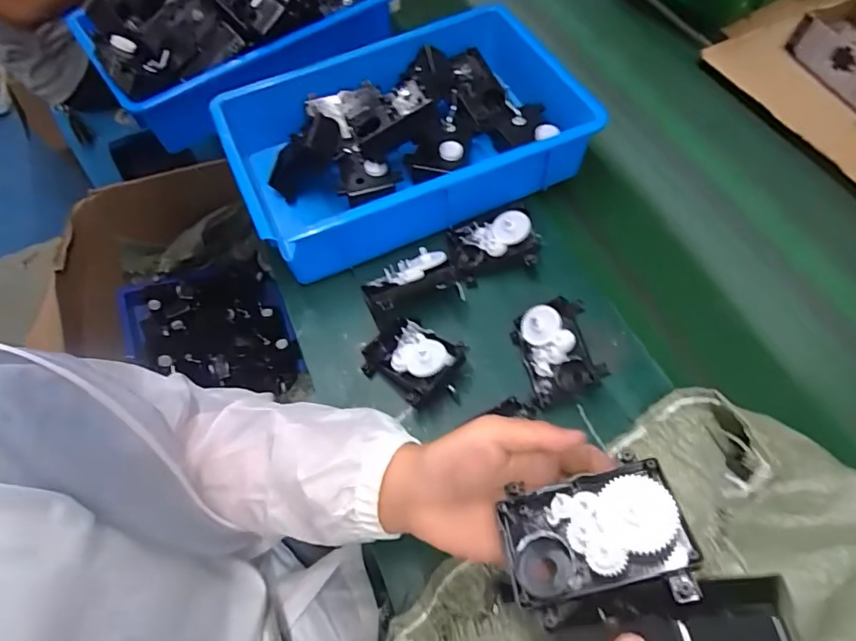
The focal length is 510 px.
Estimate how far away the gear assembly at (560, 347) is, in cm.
52.5
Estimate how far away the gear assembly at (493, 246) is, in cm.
59.8
